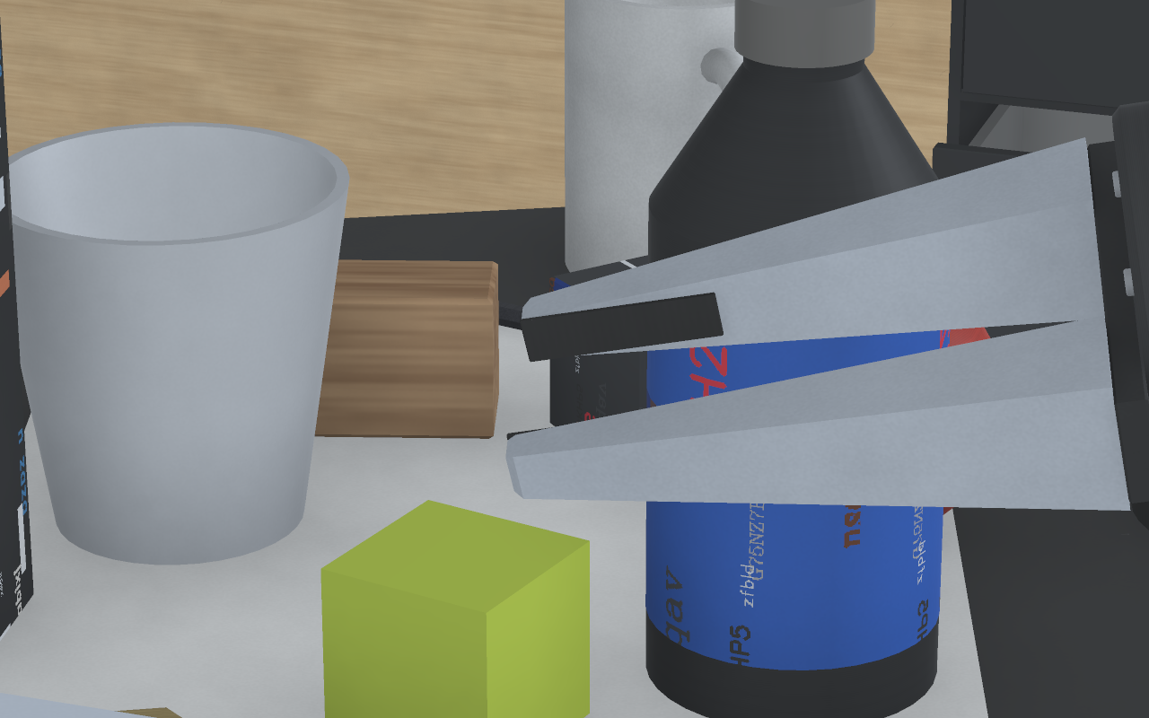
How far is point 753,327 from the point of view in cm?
77.5

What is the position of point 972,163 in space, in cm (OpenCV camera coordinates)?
(25.9, -12.7, 259.4)

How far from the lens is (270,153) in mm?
986

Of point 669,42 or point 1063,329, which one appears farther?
point 669,42

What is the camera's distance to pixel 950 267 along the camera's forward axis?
2.510 ft

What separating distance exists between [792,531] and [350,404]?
197mm

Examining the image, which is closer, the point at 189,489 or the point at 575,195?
the point at 189,489

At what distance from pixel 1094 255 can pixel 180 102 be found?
290.9 cm

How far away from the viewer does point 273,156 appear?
986 millimetres

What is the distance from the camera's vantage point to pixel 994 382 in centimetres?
71.4

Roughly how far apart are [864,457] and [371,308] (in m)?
0.312

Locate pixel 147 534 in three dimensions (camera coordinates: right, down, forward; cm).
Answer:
(-10.2, 4.2, 95.4)

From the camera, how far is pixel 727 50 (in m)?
1.084

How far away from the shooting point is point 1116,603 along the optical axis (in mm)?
939

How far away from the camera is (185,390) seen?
93.4 cm

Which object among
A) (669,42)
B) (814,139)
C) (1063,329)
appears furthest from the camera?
(669,42)

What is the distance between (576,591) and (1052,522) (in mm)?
162
